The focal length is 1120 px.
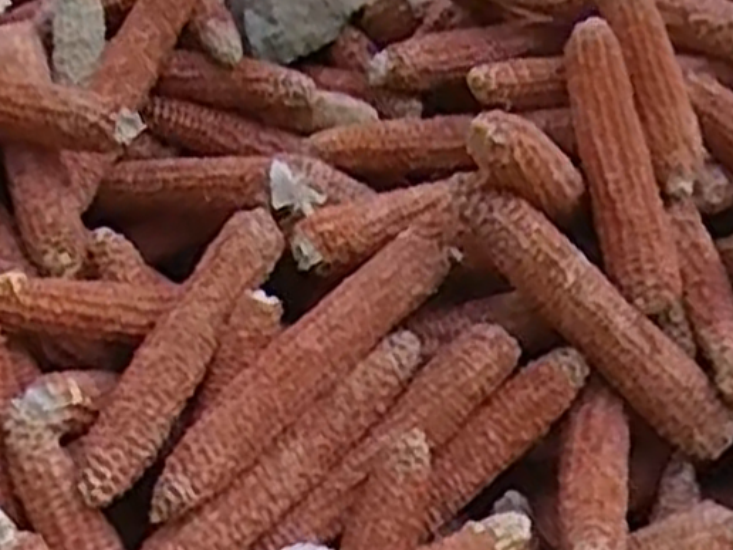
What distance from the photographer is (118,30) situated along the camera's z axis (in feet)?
2.06

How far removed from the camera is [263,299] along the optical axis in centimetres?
52.4

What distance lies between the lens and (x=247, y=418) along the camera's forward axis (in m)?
0.49

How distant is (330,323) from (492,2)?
9.58 inches

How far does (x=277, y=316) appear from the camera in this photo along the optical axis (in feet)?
1.72

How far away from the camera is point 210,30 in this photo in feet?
2.10

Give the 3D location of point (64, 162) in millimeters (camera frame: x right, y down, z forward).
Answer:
(-160, -59, 581)

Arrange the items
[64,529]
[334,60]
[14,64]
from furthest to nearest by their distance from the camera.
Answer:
[334,60]
[14,64]
[64,529]

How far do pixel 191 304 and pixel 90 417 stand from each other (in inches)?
2.73

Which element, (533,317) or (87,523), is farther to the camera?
(533,317)

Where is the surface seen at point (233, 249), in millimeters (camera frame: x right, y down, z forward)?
(-64, -12, 535)

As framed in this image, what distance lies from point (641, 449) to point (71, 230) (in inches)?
11.84

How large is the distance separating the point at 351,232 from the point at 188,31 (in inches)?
6.85

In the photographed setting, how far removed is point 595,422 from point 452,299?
89 mm

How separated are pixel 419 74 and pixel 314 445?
0.802 ft

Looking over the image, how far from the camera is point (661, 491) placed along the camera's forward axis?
550 millimetres

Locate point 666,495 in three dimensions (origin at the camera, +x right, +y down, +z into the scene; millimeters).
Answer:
(145, 106, 548)

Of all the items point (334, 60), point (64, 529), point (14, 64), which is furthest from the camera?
point (334, 60)

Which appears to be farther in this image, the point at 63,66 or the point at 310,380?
the point at 63,66

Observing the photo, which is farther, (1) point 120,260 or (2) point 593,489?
(1) point 120,260

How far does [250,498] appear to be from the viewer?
19.36 inches

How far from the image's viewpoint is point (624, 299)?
531mm

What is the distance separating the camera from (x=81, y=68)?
24.84 inches
